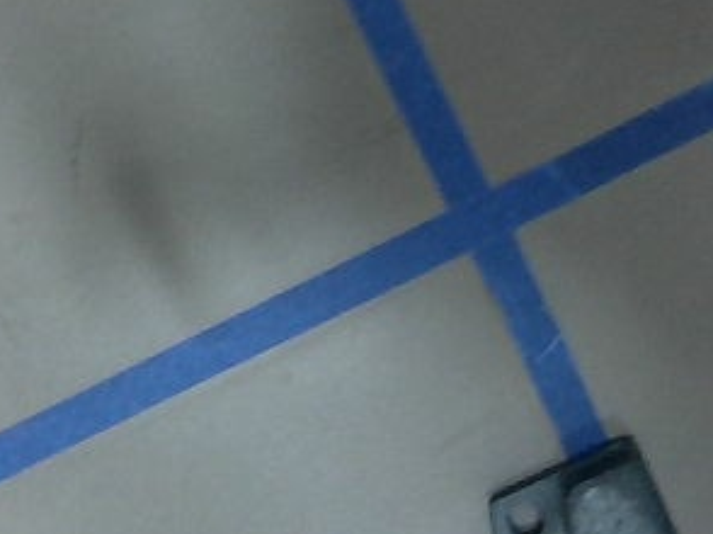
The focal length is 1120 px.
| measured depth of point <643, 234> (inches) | 9 |
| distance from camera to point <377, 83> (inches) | 9 |
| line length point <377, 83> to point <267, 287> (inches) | 2 |
